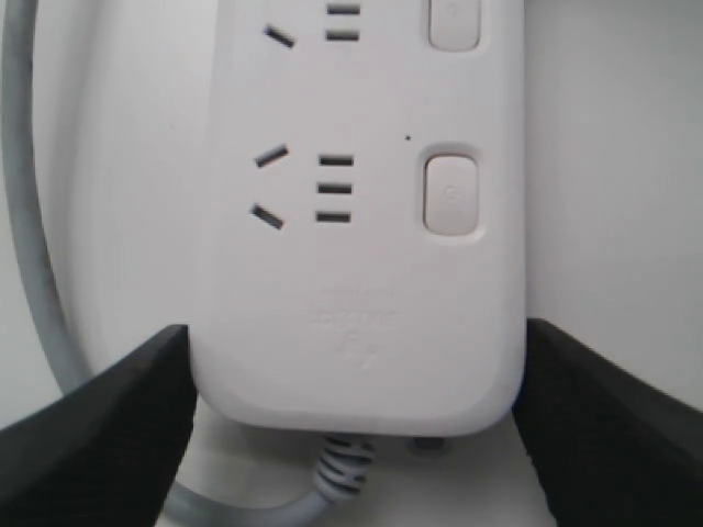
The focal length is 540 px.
(1) My camera shows the switch near 450,175; should I move up or down in this frame to point straight at it?
Solution: up
(2) How far from the tips of my gripper is the power strip near 359,302? Roughly is fine.
Solution: 2 cm
(3) My fingers vs the switch near 450,175: how far apart, left to right? Roughly is fine.
Solution: 2 cm to the right
